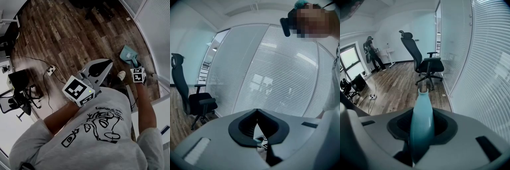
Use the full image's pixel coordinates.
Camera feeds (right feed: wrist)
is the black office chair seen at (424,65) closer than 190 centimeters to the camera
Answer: Yes.
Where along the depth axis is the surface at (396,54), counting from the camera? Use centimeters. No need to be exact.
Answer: I'd estimate 219 centimeters.
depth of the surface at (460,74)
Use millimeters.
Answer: Its depth is about 564 millimeters.
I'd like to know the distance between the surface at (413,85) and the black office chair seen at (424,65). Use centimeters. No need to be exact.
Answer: Close to 57 centimeters.
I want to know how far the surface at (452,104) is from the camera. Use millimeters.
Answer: 758 millimeters.
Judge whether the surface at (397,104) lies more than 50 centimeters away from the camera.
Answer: Yes.
